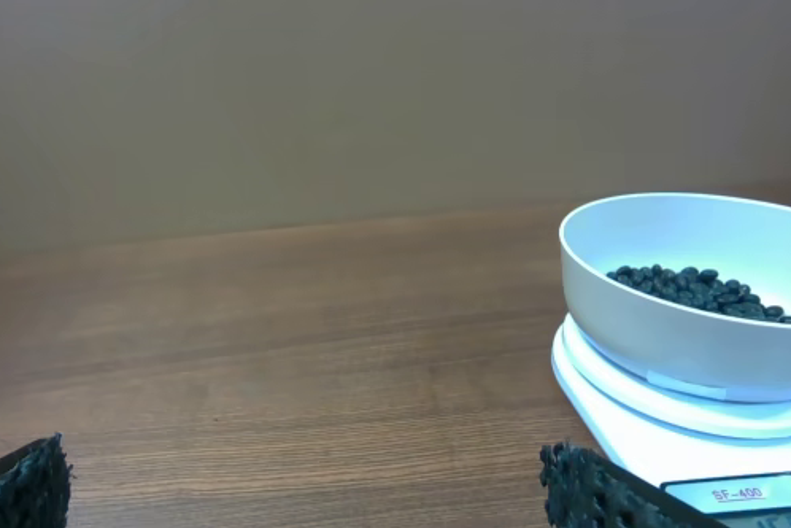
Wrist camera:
Which way should I jog the tool to line it up with the scale at pixel <734, 455>, left or right? -> right
how far is the hand from the bowl at pixel <709, 355> at the finger tips -> 0.237 m
What advance is still needed to bring the fingertips level with the scale at pixel <734, 455>? -> 0.124 m
